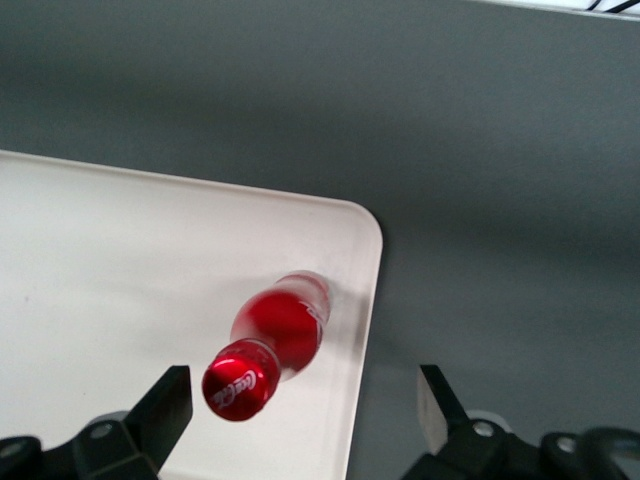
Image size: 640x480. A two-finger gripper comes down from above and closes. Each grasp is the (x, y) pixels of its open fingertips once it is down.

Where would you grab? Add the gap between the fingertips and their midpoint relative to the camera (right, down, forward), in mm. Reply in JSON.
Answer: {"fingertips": [[209, 331], [297, 394]], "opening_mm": 51, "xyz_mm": [-34, 58, 182]}

